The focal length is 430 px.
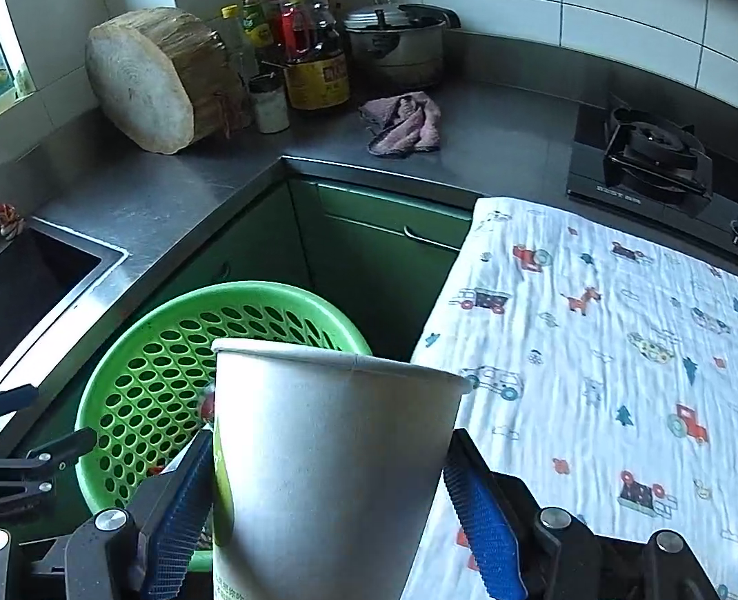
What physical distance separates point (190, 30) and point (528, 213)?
560 mm

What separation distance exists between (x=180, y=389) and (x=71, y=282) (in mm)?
404

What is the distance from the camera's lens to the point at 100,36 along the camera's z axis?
1.825ft

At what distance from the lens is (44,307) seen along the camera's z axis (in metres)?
0.655

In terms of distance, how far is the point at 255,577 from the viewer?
0.077m

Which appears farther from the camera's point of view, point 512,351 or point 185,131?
point 185,131

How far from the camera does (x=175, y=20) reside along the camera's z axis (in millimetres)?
517

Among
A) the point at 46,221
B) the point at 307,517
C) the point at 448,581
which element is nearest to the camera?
the point at 307,517

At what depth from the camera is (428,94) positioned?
2.652 feet

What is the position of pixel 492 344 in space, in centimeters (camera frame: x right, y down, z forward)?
(10.4, 3.6, 34.5)

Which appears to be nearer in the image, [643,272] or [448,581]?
[448,581]

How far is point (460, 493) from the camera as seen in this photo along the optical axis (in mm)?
98

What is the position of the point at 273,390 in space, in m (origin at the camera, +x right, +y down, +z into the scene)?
(-0.019, 0.018, 0.081)

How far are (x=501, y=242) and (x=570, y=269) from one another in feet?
0.260

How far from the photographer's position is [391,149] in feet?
2.013

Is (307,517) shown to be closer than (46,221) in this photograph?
Yes

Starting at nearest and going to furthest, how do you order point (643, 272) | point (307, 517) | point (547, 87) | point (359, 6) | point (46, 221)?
point (307, 517)
point (643, 272)
point (46, 221)
point (547, 87)
point (359, 6)

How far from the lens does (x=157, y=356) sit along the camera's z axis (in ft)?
1.276

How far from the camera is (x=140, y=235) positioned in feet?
1.749

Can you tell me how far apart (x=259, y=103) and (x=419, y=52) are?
0.333 metres

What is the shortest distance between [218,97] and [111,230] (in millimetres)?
270

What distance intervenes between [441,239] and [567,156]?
25.9 cm

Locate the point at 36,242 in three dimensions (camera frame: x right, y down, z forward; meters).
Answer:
(-0.626, -0.124, 0.621)
